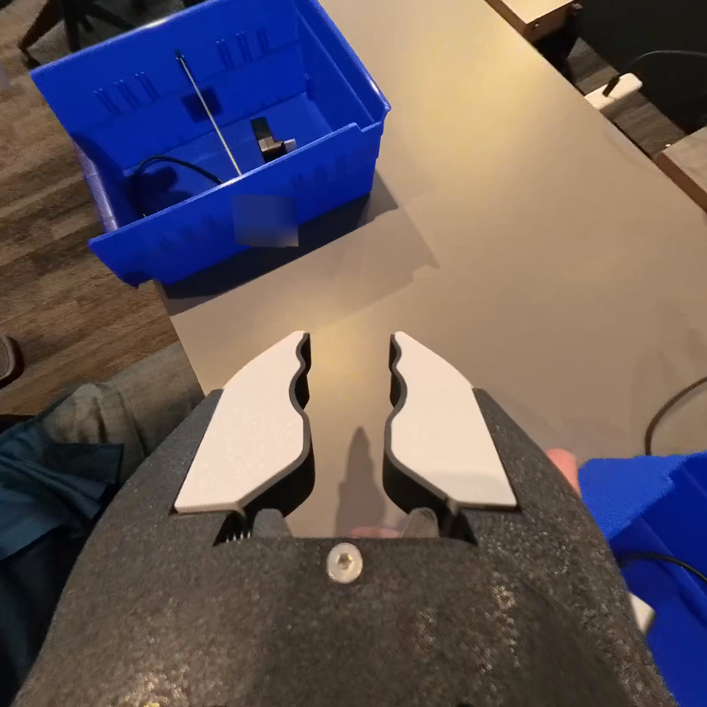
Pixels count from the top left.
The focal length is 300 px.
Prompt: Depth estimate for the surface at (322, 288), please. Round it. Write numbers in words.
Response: thirty-three centimetres

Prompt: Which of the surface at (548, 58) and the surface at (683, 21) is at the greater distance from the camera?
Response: the surface at (548, 58)

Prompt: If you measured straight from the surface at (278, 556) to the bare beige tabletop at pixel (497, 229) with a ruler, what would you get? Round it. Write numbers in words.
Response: thirty-nine centimetres

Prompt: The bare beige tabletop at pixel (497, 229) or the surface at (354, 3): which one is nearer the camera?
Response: the bare beige tabletop at pixel (497, 229)

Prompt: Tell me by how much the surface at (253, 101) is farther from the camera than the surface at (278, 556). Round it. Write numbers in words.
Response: thirty-three centimetres

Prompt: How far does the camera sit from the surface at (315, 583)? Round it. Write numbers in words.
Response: five centimetres

